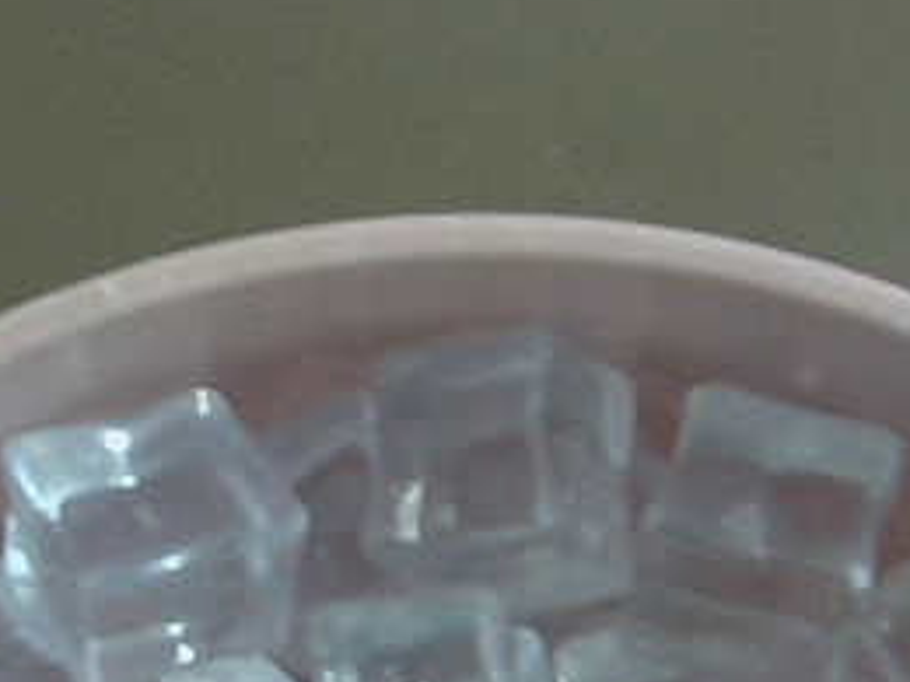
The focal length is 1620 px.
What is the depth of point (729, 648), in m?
0.175
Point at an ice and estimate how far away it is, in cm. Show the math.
Position in the image: (155, 529)
Edge pixels: (10, 580), (298, 503)
Size in the image = √((298 − 10)² + (580 − 503)²) = 298 px
Physical size ≈ 3.0 cm
Distance = focal length × physical size ÷ size in the image = 1620 × 3.0 ÷ 298 = 16.3 cm
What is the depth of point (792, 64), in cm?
23.8
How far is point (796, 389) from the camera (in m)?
0.160
